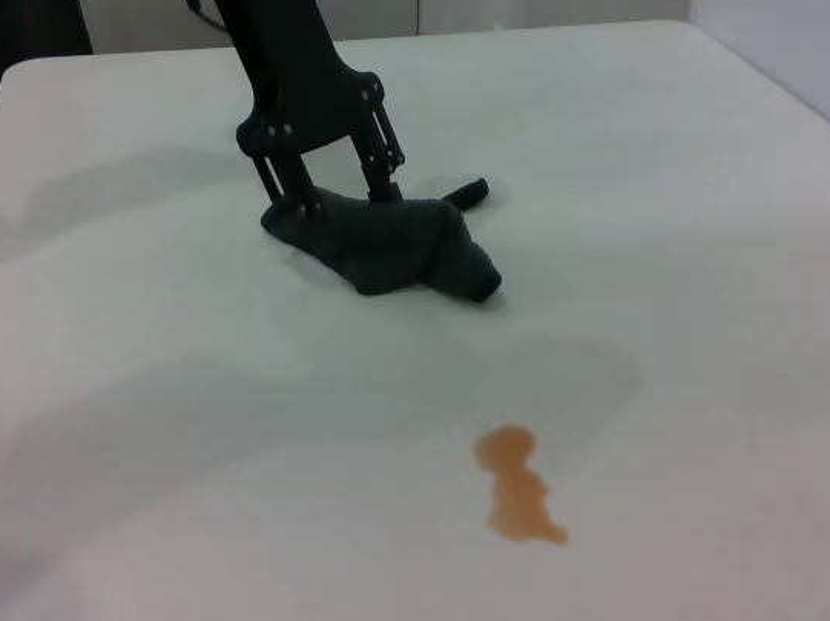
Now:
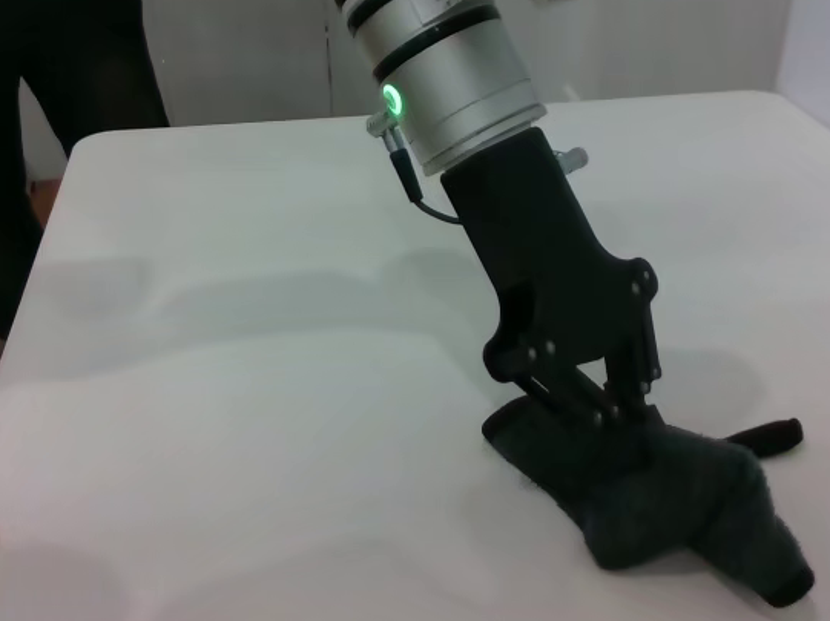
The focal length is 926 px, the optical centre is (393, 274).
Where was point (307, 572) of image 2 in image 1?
[243, 450]
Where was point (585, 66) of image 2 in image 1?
[512, 3]
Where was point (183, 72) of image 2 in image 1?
[109, 10]
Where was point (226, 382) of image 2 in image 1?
[162, 290]
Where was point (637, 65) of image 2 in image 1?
[561, 1]
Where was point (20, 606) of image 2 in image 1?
out of view
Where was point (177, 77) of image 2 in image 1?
[103, 15]
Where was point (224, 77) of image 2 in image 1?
[152, 15]
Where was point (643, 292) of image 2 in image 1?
moved
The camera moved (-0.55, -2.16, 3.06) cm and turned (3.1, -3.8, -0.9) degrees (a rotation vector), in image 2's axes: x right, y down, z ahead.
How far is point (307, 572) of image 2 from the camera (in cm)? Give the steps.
In image 1: (243, 450)
Lens distortion: small
Corrected for the turn = (243, 450) rotated by (-3.1, 3.8, 0.9) degrees = (301, 499)
Shift in y = 499 - 572 = -73 px
Pixels from centre = 499 - 274 = 225 px
Depth = (focal length · move down - pixels from centre · move ahead) / shift = (926 · (-2.16) - 225 · 3.06) / (-73) = (-2000.16 - 688.5) / (-73) = -2688.66 / (-73) = 36.8 cm
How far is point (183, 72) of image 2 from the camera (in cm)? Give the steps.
In image 1: (109, 10)
Lens distortion: small
Corrected for the turn = (109, 10) rotated by (-3.1, 3.8, 0.9) degrees = (182, 64)
Shift in y = 64 - 72 = -8 px, too small to triangulate
Estimated depth ≈ 170.6 cm
